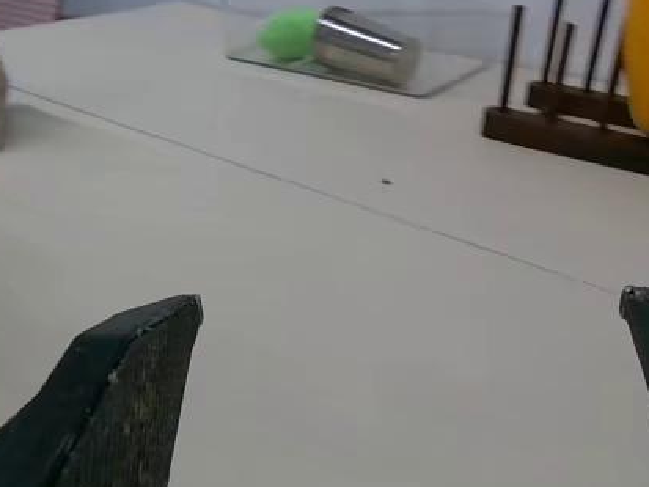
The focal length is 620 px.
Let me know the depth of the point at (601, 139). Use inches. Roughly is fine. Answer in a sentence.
Along the camera's viewing axis, the point at (601, 139) is 17 inches out.
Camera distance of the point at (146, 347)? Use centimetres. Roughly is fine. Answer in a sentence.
The point at (146, 347) has a depth from the camera of 8 centimetres.
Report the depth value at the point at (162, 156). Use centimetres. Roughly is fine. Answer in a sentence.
From the viewpoint of this photo, the point at (162, 156) is 42 centimetres away.
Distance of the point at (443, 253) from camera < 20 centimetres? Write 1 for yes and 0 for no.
0
